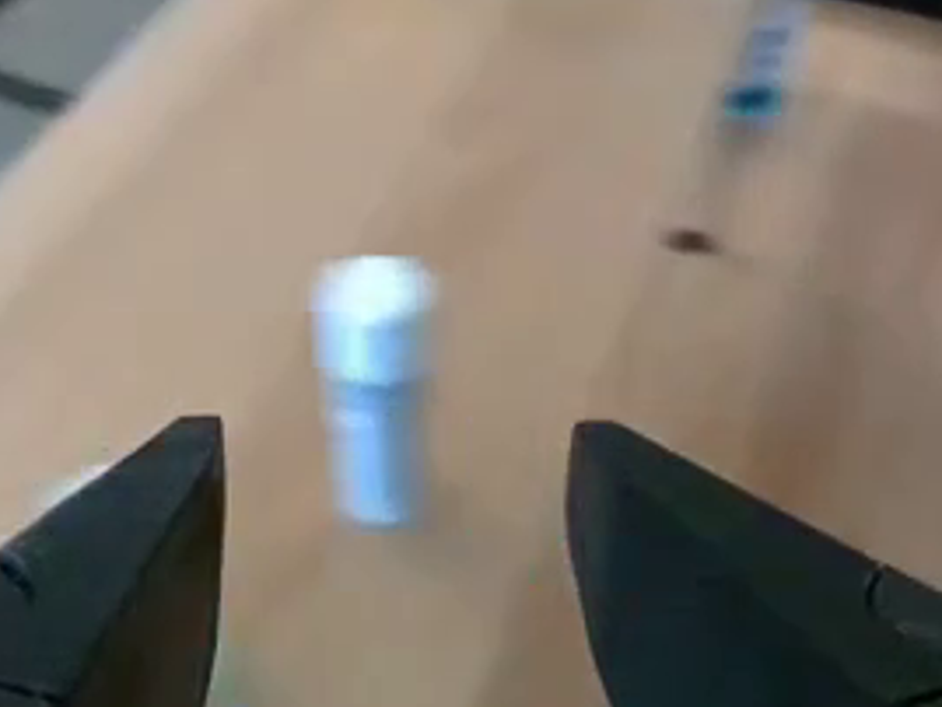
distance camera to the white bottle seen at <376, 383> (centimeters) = 22.5
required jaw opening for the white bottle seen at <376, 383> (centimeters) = 2.1
